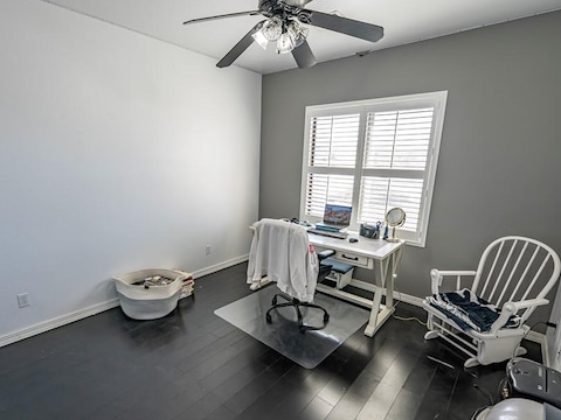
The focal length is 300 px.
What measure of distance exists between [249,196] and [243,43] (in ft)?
7.65

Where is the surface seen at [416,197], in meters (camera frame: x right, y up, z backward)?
(1.32, 0.11, -3.06)

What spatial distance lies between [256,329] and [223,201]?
1.77 meters

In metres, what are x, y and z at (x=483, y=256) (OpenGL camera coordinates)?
(1.63, -0.38, -2.56)

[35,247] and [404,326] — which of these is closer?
[35,247]

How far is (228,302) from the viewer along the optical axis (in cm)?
300

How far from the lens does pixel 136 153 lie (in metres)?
2.75

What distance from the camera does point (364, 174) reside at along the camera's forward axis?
3.33m

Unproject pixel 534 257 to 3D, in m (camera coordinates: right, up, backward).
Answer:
(1.98, -0.38, -2.51)

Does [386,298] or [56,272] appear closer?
[56,272]

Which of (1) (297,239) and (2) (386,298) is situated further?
(2) (386,298)

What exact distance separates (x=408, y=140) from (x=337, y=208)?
0.93 meters

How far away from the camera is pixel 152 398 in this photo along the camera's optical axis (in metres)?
1.72

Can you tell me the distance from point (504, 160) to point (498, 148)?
106 mm

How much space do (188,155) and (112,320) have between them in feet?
6.01

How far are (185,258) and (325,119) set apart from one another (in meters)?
2.32

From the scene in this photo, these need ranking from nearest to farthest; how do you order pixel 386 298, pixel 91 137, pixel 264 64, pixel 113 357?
1. pixel 113 357
2. pixel 91 137
3. pixel 386 298
4. pixel 264 64

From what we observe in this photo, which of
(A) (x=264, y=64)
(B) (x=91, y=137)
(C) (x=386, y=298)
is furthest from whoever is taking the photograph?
(A) (x=264, y=64)

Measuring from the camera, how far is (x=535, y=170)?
2505 millimetres

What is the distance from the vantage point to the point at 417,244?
3.08 m

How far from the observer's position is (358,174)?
11.0 ft

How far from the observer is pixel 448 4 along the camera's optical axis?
7.40ft

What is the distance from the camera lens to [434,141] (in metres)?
2.90
